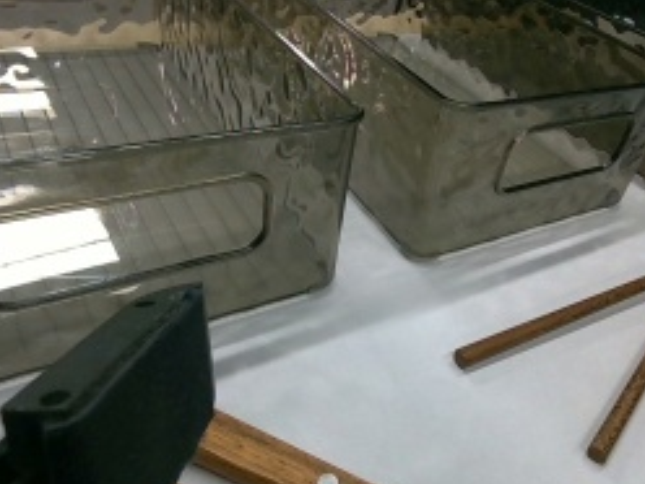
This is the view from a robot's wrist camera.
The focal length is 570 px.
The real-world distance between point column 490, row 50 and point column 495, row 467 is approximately 30.5 cm.
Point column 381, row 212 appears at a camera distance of 26.2 cm.
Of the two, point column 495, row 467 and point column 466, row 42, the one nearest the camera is point column 495, row 467.
